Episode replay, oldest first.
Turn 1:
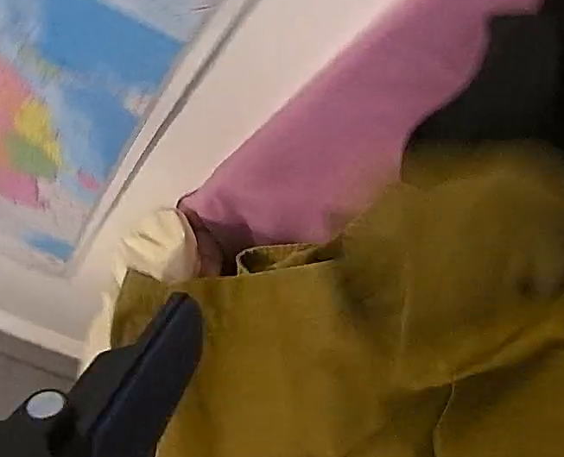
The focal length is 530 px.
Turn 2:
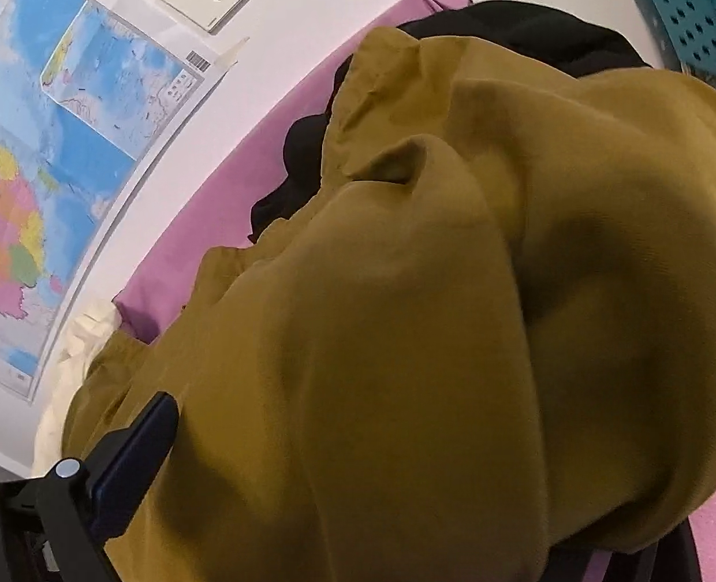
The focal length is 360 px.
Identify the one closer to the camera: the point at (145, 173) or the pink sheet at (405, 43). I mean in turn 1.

The nearer one is the pink sheet at (405, 43).

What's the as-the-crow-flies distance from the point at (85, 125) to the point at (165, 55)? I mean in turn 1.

Roughly 14.3 centimeters.

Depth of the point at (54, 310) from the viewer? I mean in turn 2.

The point at (54, 310) sits about 43.7 centimeters away.

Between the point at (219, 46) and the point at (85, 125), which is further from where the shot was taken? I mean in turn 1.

The point at (85, 125) sits farther back.

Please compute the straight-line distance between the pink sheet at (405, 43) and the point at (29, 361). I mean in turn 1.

159.4 centimeters

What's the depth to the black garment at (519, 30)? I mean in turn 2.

Somewhere near 15.3 centimeters.

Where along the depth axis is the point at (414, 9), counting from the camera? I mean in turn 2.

That's 28.4 centimeters.

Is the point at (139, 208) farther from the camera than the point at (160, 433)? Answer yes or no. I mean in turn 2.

yes

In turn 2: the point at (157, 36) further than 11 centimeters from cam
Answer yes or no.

yes

